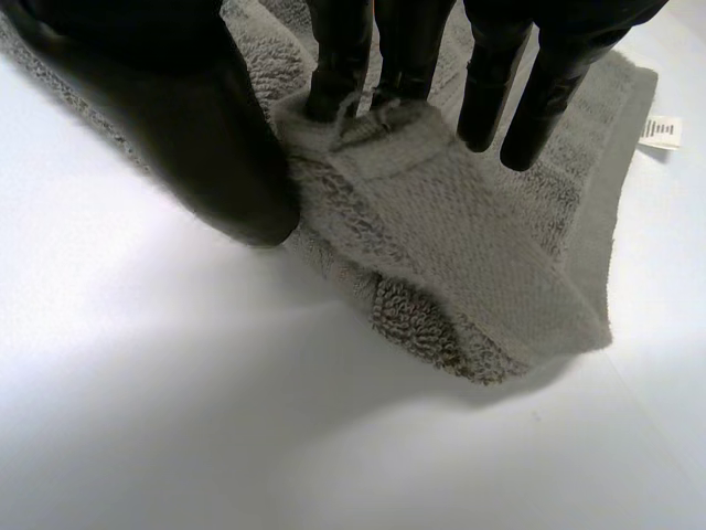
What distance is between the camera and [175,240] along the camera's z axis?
8.89 inches

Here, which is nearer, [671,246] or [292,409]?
[292,409]

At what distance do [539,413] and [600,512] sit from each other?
51 mm

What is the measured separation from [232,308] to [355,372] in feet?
0.23

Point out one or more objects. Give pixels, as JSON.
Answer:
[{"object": "towel", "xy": [463, 254]}]

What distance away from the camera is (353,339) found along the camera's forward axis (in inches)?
8.64

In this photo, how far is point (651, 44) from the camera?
40.7 centimetres

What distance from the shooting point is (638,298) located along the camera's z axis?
256mm

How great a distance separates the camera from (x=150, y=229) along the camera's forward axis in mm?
226

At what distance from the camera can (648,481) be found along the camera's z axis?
0.21 meters

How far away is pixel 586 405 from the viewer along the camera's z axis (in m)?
0.22

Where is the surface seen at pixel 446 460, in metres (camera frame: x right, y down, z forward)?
(0.046, 0.094, 0.205)

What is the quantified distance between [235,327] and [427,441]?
0.11 meters

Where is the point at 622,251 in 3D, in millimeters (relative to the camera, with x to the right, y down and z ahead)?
(172, -6, 271)

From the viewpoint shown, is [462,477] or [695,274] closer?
[462,477]

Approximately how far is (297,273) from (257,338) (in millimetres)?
39

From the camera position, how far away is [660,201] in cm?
29.9
